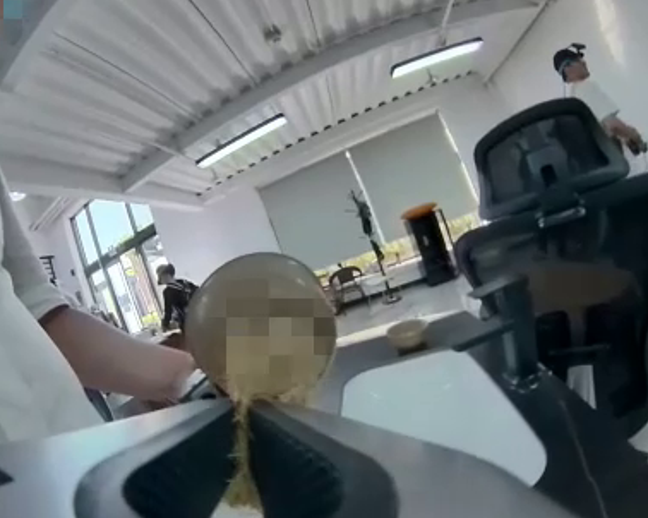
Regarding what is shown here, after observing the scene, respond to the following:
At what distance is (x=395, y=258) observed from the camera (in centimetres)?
433.8

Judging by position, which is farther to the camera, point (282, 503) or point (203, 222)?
point (203, 222)

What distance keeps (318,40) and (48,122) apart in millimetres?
2593

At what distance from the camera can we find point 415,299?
362.8 cm

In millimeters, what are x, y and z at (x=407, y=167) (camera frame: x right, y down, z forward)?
(1394, -1482, 4258)

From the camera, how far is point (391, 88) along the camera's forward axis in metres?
3.667

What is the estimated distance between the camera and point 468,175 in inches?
160.96

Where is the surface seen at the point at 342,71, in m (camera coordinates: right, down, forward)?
(0.325, -2.223, 2.817)

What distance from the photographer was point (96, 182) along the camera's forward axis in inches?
88.57

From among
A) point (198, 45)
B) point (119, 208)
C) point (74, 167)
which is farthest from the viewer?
point (119, 208)

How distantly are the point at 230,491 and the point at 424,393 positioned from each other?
503 millimetres

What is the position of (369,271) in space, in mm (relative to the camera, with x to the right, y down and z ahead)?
(745, 206, 4346)

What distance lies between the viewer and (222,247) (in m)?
4.452

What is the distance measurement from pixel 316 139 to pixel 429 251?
8.235 ft

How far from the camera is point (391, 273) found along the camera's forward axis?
4154 mm

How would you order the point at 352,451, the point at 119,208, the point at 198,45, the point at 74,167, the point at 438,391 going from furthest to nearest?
1. the point at 119,208
2. the point at 74,167
3. the point at 198,45
4. the point at 438,391
5. the point at 352,451

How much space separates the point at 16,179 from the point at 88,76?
1.281 m

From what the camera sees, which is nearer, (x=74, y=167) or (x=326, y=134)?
(x=74, y=167)

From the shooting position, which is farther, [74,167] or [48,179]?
[74,167]

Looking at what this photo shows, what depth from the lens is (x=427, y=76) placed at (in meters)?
3.614

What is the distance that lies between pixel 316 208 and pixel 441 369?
3.989 meters

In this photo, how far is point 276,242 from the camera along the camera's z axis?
4422mm

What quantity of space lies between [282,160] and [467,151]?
120.03 inches
